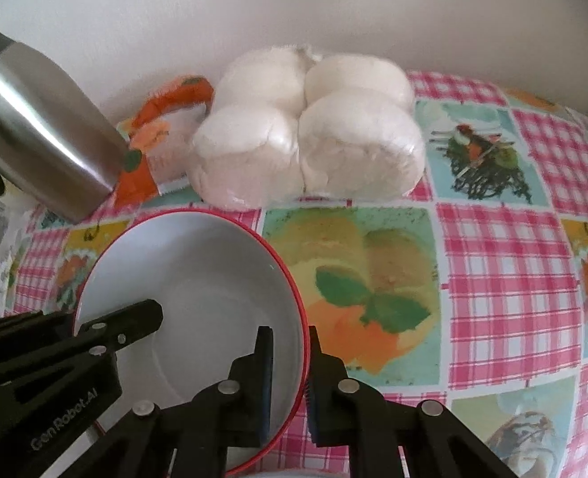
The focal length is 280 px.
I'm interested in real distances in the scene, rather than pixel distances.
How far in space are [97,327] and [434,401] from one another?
5.38 inches

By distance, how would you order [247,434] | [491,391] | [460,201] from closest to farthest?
[247,434] → [491,391] → [460,201]

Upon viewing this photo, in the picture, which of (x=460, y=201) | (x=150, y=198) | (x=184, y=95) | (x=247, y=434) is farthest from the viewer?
(x=184, y=95)

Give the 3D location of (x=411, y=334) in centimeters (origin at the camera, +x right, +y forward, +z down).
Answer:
(6.8, 13.8, 5.3)

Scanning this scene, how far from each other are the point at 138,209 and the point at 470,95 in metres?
0.348

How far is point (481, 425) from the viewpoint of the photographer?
4.12 inches

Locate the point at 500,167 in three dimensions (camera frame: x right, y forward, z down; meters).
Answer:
(0.171, 0.174, -0.063)

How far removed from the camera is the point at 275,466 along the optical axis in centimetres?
11.9

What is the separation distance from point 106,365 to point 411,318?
15.2 cm

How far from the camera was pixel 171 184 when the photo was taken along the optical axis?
201 mm

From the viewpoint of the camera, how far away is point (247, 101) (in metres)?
0.147

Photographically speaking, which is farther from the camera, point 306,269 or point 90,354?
point 306,269

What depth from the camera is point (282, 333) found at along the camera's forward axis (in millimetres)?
126

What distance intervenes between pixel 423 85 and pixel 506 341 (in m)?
0.245

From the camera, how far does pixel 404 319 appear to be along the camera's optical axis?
14.3cm

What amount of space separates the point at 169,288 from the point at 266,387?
0.308ft

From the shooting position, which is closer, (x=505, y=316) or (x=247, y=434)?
(x=247, y=434)

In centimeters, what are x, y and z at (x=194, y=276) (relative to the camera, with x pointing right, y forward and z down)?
(-5.5, 14.3, 2.0)

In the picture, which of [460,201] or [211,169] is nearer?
[211,169]

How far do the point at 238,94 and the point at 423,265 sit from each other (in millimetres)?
156

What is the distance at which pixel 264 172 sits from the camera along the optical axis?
151mm

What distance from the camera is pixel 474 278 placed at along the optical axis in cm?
14.3

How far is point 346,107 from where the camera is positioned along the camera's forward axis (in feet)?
0.422
